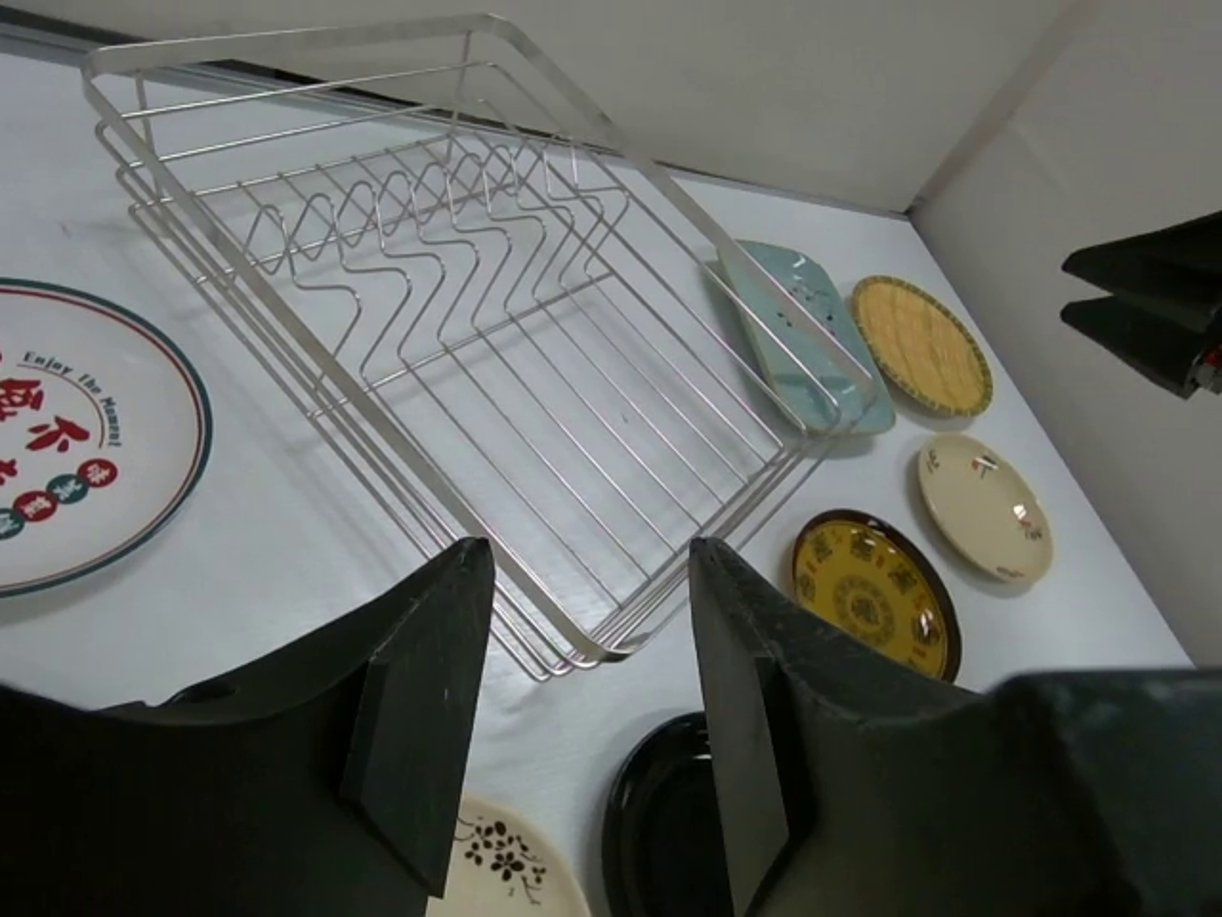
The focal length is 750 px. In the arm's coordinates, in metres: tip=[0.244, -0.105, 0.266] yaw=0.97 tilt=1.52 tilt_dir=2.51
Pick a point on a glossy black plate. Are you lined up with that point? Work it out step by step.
Glossy black plate: at (663, 854)
Going straight down, the gripper lands at: (370, 807)
Gap right in the picture ≈ 0.147 m
Gap up in the picture ≈ -0.013 m
Picture right, in the arm's axes = (cos(yaw), sin(yaw)) = (cos(0.97), sin(0.97)) = (0.565, 0.825)
Picture up, in the arm's axes = (-sin(yaw), cos(yaw)) = (-0.825, 0.565)
Move = gap right · picture right + gap up · picture up = 0.147 · (0.565, 0.825) + (-0.013) · (-0.825, 0.565) = (0.094, 0.114) m
Target = tip + move = (0.244, -0.105) + (0.094, 0.114) = (0.338, 0.009) m
Length of the move = √(0.094² + 0.114²) = 0.148 m
Lined up (within 0.02 m)? 0.148 ≥ 0.02, so no
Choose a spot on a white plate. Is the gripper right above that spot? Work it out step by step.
White plate: at (104, 402)
Going straight down, the gripper lands at: (370, 807)
Gap right in the picture ≈ -0.171 m
Gap up in the picture ≈ 0.182 m
Picture right, in the arm's axes = (cos(yaw), sin(yaw)) = (cos(0.97), sin(0.97)) = (0.565, 0.825)
Picture up, in the arm's axes = (-sin(yaw), cos(yaw)) = (-0.825, 0.565)
Move = gap right · picture right + gap up · picture up = -0.171 · (0.565, 0.825) + 0.182 · (-0.825, 0.565) = (-0.247, -0.038) m
Target = tip + move = (0.244, -0.105) + (-0.247, -0.038) = (-0.003, -0.143) m
Length of the move = √((-0.247)² + (-0.038)²) = 0.250 m
Lined up (within 0.02 m)? 0.250 ≥ 0.02, so no
